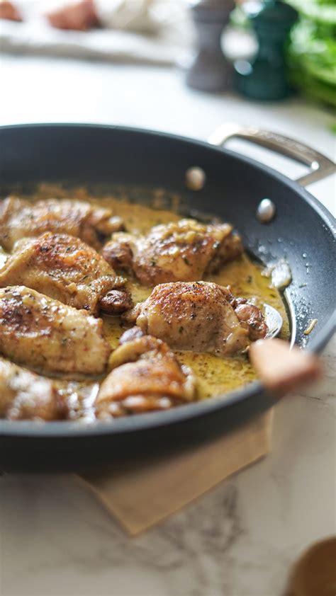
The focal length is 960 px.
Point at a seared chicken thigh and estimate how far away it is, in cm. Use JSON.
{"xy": [198, 318], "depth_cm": 78.2}
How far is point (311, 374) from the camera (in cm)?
58.2
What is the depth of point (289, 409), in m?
0.75
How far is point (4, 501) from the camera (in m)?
0.68
